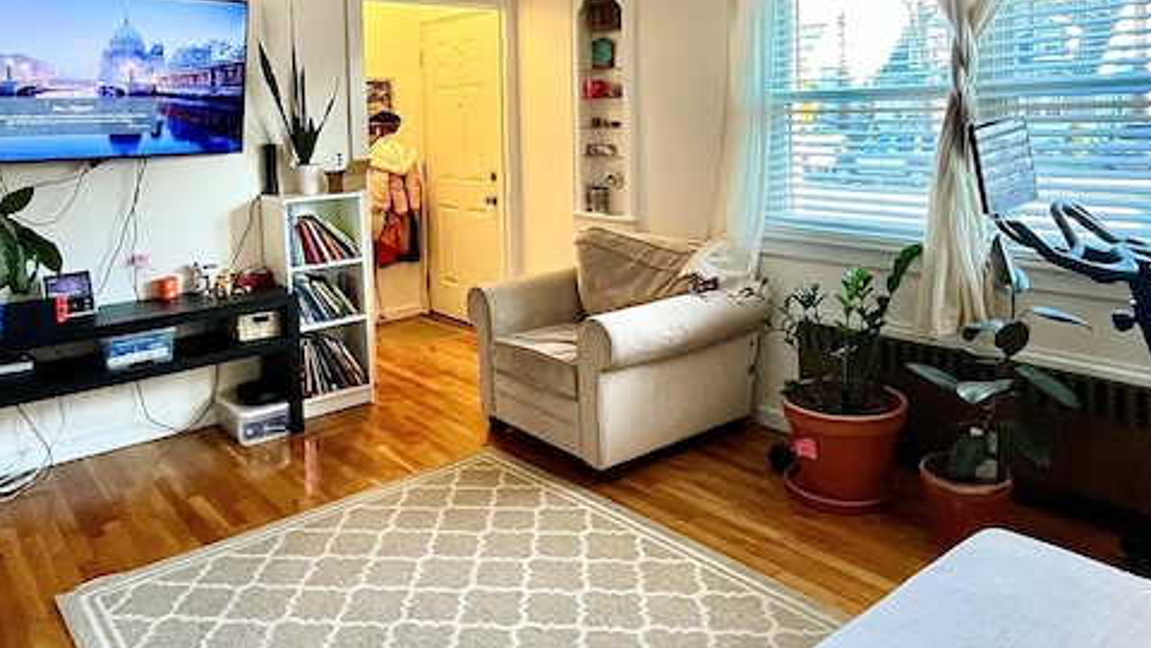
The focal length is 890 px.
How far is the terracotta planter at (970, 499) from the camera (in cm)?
276.4
